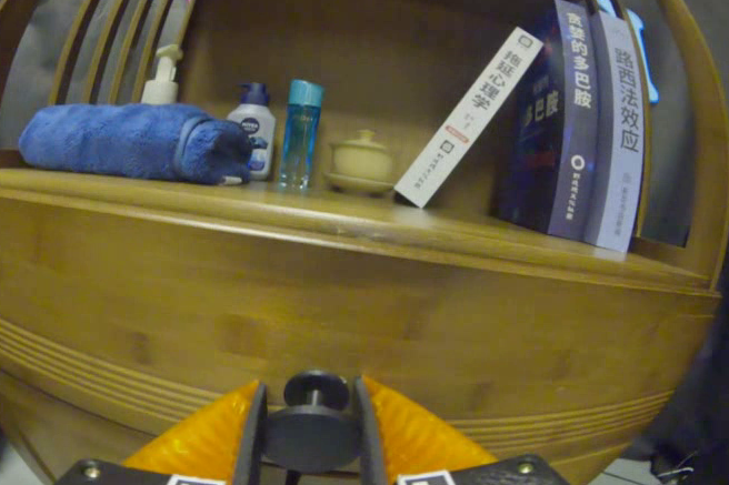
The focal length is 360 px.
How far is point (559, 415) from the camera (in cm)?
14.9
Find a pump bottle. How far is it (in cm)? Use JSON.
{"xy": [162, 79], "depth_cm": 36.9}
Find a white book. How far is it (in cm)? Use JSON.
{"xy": [470, 114], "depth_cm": 28.8}
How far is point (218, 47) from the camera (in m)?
0.45
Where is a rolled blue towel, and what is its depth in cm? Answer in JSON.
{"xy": [131, 142], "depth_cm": 19.8}
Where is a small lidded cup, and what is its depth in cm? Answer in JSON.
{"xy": [361, 160], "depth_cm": 36.6}
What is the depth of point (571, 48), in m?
0.21
